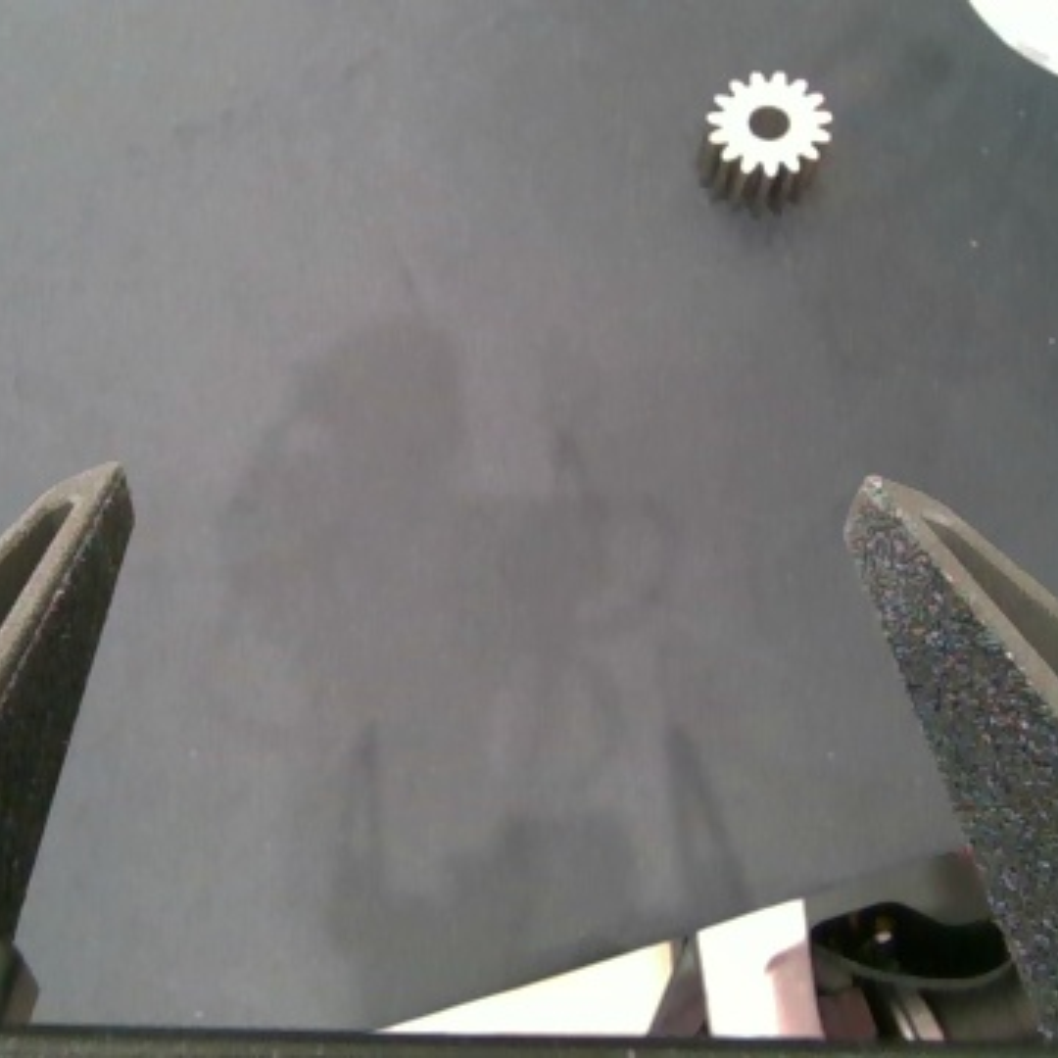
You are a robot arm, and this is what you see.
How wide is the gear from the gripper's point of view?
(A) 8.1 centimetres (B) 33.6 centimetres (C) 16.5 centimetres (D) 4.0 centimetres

(D) 4.0 centimetres

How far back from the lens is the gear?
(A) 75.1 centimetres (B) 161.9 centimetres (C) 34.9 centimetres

(C) 34.9 centimetres

